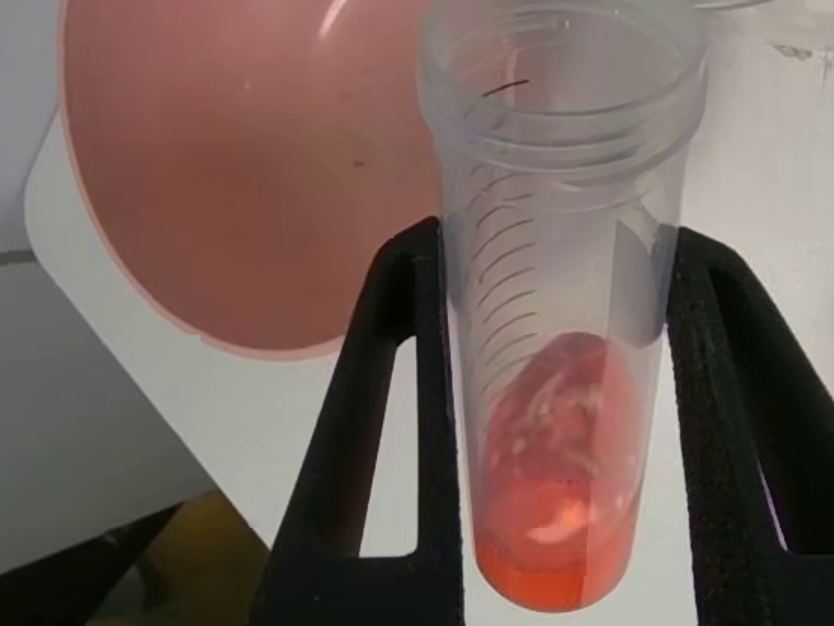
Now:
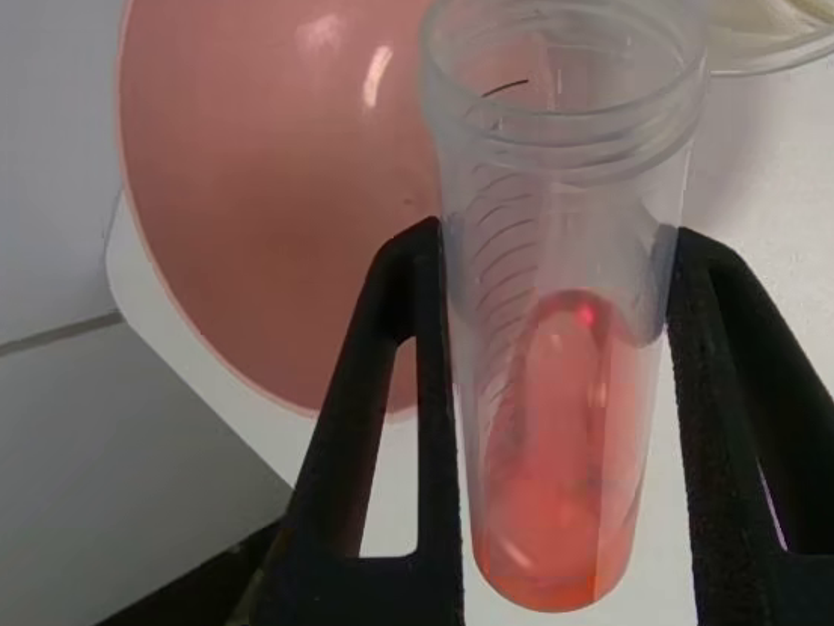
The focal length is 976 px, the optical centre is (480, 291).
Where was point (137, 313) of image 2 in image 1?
[50, 249]
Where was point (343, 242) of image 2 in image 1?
[278, 188]
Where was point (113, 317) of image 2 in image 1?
[25, 254]
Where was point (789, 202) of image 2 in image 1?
[722, 195]
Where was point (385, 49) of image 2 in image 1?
out of view
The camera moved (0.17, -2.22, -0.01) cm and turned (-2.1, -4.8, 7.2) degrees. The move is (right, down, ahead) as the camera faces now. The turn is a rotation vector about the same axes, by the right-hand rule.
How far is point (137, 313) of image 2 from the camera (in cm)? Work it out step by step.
In image 1: (50, 249)
Lens distortion: small
Corrected for the turn = (50, 249) rotated by (2.1, 4.8, -7.2) degrees = (140, 263)
Disparity in y = 263 − 313 = -50 px
Pixels from centre = 263 − 291 = -28 px
Depth = (focal length × move down − pixels from centre × move ahead) ÷ disparity = (976 × (-2.22) − (-28) × (-0.01)) ÷ (-50) = (-2166.72 − 0.28) ÷ (-50) = -2167 ÷ (-50) = 43.3 cm
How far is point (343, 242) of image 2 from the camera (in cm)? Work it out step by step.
In image 1: (278, 188)
Lens distortion: small
Corrected for the turn = (278, 188) rotated by (2.1, 4.8, -7.2) degrees = (348, 174)
Disparity in y = 174 − 242 = -68 px
Pixels from centre = 174 − 291 = -117 px
Depth = (focal length × move down − pixels from centre × move ahead) ÷ disparity = (976 × (-2.22) − (-117) × (-0.01)) ÷ (-68) = (-2166.72 − 1.17) ÷ (-68) = -2167.89 ÷ (-68) = 31.9 cm
